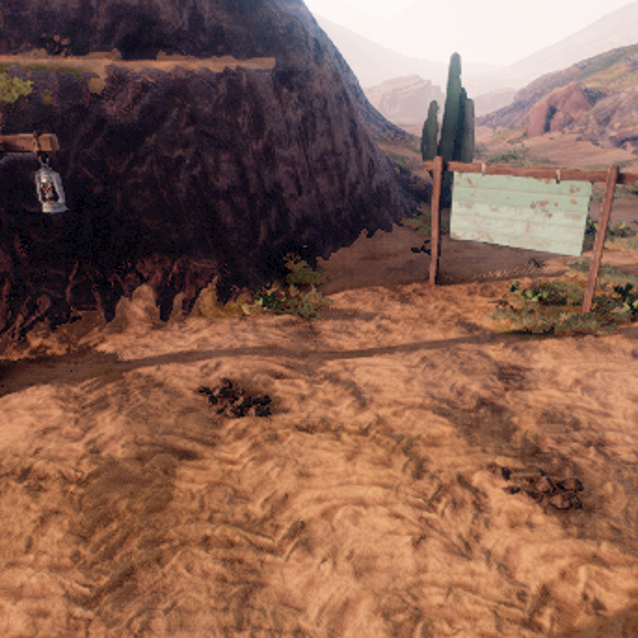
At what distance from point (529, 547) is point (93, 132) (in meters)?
9.39

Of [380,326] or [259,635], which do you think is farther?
[380,326]

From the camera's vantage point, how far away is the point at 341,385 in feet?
24.4

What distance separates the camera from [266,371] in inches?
301

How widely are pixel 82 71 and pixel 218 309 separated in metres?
5.13

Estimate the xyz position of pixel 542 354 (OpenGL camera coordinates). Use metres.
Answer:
(3.15, -0.53, -8.27)

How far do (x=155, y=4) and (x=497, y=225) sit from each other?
935 cm

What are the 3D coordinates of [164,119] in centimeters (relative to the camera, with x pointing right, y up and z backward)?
(-273, 345, -1134)

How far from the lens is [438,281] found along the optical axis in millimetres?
11649

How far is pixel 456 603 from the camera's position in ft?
13.1

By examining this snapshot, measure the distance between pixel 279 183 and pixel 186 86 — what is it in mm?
2493

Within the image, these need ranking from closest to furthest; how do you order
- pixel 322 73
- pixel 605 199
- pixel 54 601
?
pixel 54 601
pixel 605 199
pixel 322 73

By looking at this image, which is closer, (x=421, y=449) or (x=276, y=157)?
(x=421, y=449)

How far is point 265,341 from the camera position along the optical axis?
8.47 meters

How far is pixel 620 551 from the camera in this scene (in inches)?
175

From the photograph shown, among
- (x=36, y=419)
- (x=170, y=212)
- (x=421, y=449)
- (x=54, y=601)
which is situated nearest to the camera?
(x=54, y=601)

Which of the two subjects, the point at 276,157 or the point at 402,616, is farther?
the point at 276,157

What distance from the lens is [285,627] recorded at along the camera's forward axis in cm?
384

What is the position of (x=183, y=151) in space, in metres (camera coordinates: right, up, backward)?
(-2.39, 2.89, -11.22)

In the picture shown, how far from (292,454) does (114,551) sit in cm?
196

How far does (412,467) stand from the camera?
5.65 meters

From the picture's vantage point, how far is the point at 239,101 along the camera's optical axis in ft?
42.5

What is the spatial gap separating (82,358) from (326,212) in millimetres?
7689
